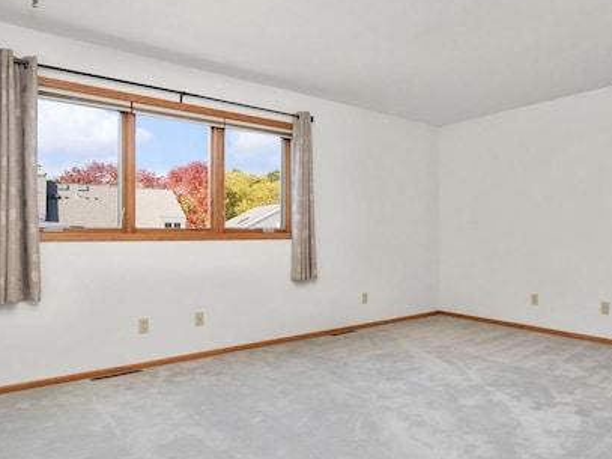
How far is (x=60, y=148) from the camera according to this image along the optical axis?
3424mm

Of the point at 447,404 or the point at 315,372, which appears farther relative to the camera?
the point at 315,372

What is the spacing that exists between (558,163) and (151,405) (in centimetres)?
417

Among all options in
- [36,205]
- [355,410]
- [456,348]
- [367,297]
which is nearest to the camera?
[355,410]

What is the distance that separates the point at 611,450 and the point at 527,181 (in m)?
3.24

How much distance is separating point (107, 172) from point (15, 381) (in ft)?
4.99

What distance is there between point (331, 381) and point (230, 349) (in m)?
1.19

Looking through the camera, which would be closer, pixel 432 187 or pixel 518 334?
pixel 518 334

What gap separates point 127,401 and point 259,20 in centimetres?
249

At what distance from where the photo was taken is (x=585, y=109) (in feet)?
13.5

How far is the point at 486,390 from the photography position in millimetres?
2811

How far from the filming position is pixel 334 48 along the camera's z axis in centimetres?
332

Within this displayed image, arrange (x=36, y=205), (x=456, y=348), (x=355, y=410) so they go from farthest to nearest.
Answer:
(x=456, y=348) > (x=36, y=205) > (x=355, y=410)

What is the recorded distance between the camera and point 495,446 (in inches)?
81.7

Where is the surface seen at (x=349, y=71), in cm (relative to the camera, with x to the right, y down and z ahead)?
(38, -133, 379)

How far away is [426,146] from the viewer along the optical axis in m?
5.50

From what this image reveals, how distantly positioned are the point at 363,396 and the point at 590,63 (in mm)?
3109

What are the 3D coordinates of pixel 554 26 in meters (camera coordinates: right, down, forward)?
(1.62, -1.33, 2.77)

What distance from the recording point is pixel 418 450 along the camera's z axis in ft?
6.80

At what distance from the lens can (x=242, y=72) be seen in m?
3.92

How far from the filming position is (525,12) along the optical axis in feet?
8.61

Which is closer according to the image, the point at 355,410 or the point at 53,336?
the point at 355,410

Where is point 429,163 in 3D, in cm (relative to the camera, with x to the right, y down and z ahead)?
(157, -83, 552)
